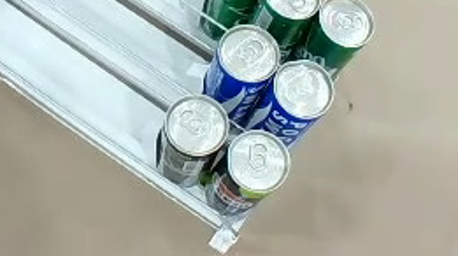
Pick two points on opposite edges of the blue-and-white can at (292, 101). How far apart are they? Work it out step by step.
Physical span ≈ 4.9 cm
Opposite edges: (269, 89), (322, 117)
Apparent span = √((322 − 269)² + (117 − 89)²) = 60 px
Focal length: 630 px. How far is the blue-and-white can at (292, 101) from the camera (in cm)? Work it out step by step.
Depth = focal length × physical span ÷ apparent span = 630 × 4.9 ÷ 60 = 51.5 cm
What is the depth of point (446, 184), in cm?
65.2
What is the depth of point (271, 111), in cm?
52.8
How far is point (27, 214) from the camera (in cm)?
57.8
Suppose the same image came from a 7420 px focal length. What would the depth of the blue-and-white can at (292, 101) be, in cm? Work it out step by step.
Depth = focal length × physical span ÷ apparent span = 7420 × 4.9 ÷ 60 = 606.0 cm
